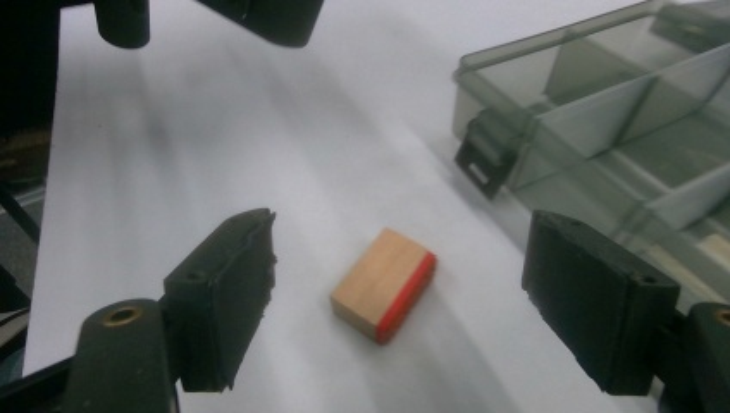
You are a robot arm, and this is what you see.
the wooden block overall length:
0.04 m
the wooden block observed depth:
0.13 m
